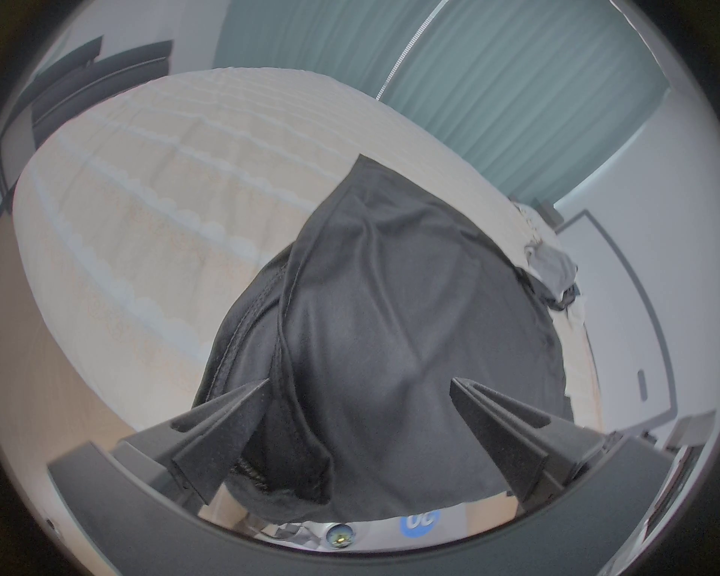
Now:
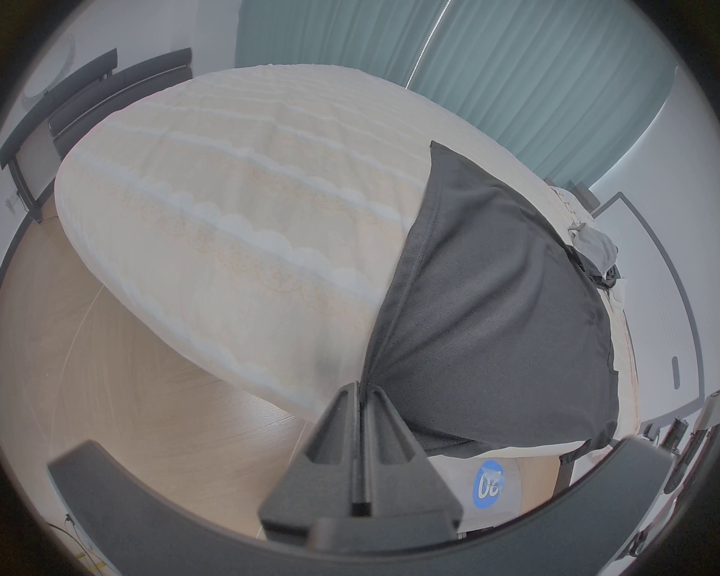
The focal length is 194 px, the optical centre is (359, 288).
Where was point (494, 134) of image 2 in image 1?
[458, 149]
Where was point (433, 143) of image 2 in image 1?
[360, 156]
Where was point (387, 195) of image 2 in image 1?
[256, 226]
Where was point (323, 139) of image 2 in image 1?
[216, 161]
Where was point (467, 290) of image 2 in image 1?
[326, 343]
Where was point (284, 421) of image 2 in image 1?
hidden
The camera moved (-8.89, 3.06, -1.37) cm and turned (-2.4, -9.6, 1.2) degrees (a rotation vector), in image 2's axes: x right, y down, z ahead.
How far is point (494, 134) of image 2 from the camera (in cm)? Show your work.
Same point in image 1: (458, 149)
Lens distortion: too large to triangulate
Depth ≈ 103.9 cm
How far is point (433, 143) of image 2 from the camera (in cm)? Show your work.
Same point in image 1: (360, 156)
Lens distortion: too large to triangulate
Depth ≈ 28.7 cm
